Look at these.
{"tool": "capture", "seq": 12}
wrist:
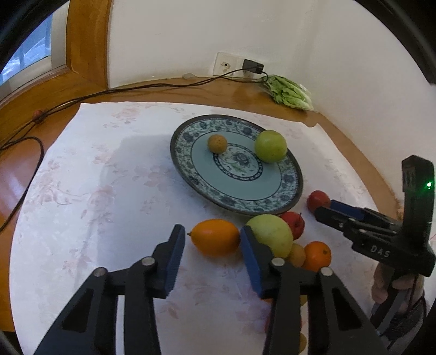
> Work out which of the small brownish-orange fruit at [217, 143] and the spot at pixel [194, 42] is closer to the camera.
The small brownish-orange fruit at [217, 143]
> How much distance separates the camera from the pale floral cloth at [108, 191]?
Around 5.8 inches
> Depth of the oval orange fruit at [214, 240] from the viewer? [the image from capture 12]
Around 4.5 inches
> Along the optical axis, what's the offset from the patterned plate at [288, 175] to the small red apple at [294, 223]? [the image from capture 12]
Around -2.7 inches
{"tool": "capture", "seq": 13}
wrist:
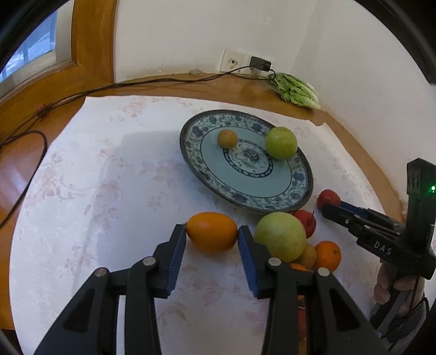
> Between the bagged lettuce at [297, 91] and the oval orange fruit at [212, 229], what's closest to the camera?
The oval orange fruit
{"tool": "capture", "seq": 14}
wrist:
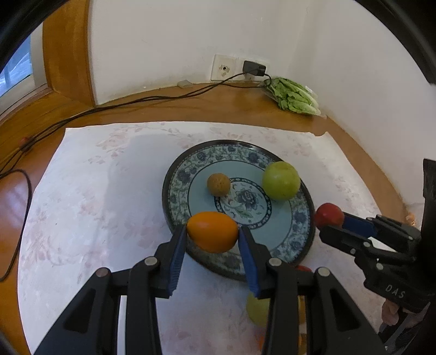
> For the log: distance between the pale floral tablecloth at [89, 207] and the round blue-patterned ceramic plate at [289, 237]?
Around 8.5 inches
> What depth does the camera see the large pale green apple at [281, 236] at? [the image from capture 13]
Around 4.3 inches
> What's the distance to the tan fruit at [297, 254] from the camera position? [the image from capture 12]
Around 5.1 inches
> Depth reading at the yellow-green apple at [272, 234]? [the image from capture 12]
Around 4.6 inches
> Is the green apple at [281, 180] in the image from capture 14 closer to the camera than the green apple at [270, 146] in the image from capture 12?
Yes
